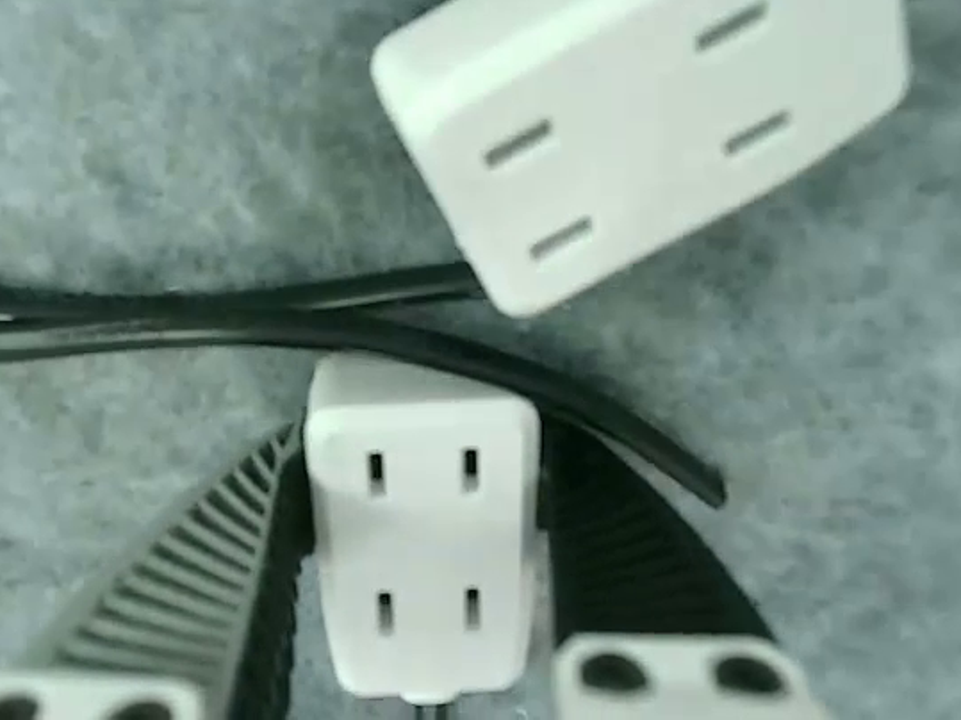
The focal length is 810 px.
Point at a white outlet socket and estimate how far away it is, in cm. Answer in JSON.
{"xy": [423, 562], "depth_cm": 11.3}
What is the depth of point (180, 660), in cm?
7.6
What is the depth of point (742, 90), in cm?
7.7
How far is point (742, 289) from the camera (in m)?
0.11
